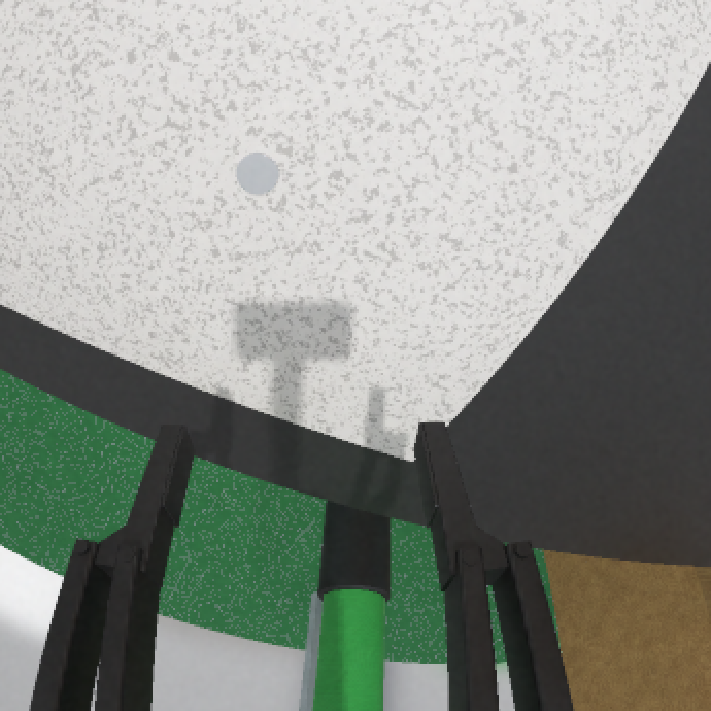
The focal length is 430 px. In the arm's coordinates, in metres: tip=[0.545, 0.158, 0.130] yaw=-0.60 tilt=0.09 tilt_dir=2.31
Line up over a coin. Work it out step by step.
Coin: at (258, 174)
Where the gripper would land: (325, 286)
Offset right in the image ≈ -0.030 m
Offset up in the image ≈ 0.061 m
Image right, in the arm's axes = (cos(yaw), sin(yaw)) = (cos(-0.60), sin(-0.60)) = (0.825, -0.565)
Image up, in the arm's axes = (-sin(yaw), cos(yaw)) = (0.565, 0.825)
Move = offset right × image right + offset up × image up = -0.030 × (0.825, -0.565) + 0.061 × (0.565, 0.825) = (0.010, 0.067) m
Goal = tip + move = (0.545, 0.158) + (0.010, 0.067) = (0.555, 0.225) m
Length of the move = √(0.010² + 0.067²) = 0.068 m
Lined up already (within 0.02 m)? 0.068 ≥ 0.02, so no
